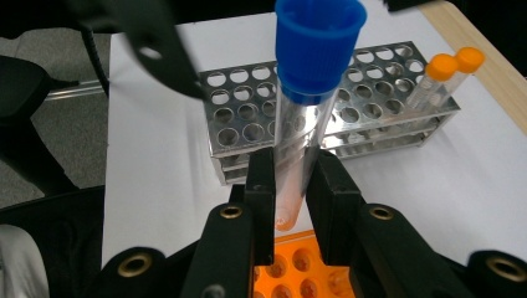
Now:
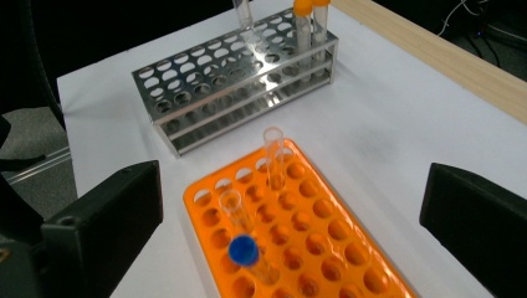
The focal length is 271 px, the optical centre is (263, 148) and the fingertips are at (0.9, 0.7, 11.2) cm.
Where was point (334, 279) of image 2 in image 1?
out of view
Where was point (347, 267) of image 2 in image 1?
out of view
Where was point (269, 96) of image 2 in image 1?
[352, 146]
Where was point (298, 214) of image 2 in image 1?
out of view
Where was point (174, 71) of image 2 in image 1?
[250, 91]
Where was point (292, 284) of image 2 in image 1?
out of view
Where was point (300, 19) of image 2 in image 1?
[428, 80]
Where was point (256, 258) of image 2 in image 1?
out of view
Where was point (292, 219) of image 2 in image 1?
out of view
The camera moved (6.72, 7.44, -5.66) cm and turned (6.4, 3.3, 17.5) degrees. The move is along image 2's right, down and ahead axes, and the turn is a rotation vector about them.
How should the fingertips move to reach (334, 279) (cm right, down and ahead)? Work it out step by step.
Same point in image 1: out of view, so can't triangulate
Estimated depth ≈ 20.7 cm
Right of the camera = (x − centre x) × depth / focal length = (334 − 263) × 20.7 / 271 = 5.4 cm
Down from the camera = (y − centre y) × depth / focal length = (279 − 148) × 20.7 / 271 = 10.0 cm
Offset = (right, down, depth) − fingertips = (5.4, 10.0, 20.7) − (0.9, 0.7, 11.2) = (4.5, 9.3, 9.5) cm
Would closing now pinch that exact spot? no
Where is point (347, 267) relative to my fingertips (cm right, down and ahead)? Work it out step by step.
Same point in image 1: out of view, so can't triangulate
Estimated depth ≈ 20.7 cm
Right of the camera = (x − centre x) × depth / focal length = (347 − 263) × 20.7 / 271 = 6.4 cm
Down from the camera = (y − centre y) × depth / focal length = (267 − 148) × 20.7 / 271 = 9.1 cm
Offset = (right, down, depth) − fingertips = (6.4, 9.1, 20.7) − (0.9, 0.7, 11.2) = (5.5, 8.4, 9.5) cm
Would closing now pinch that exact spot? no
